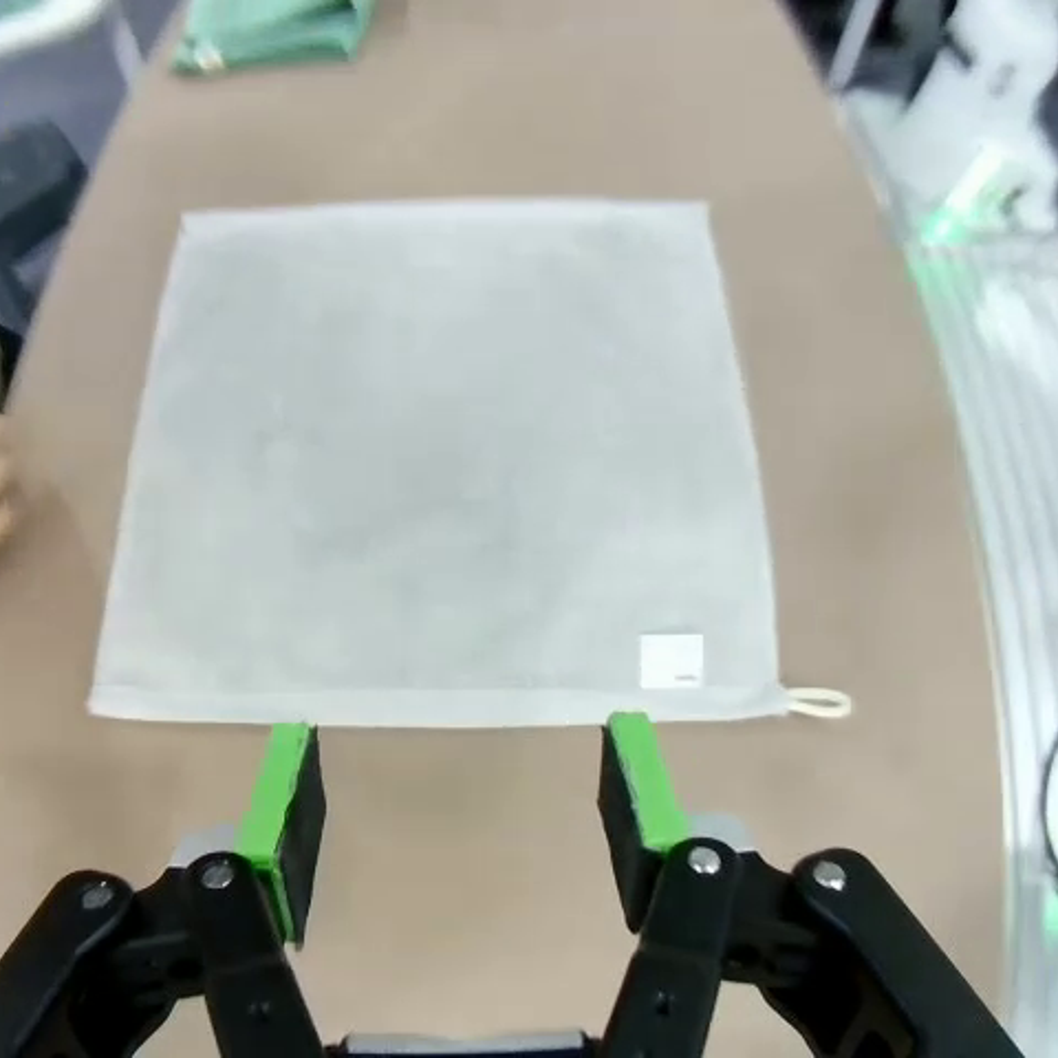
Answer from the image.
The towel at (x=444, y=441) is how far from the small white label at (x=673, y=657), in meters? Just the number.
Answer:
0.168
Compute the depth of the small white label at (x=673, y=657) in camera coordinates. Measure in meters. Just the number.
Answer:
0.389
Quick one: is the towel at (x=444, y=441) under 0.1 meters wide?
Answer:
no
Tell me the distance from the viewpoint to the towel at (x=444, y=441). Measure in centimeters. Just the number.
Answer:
43.6
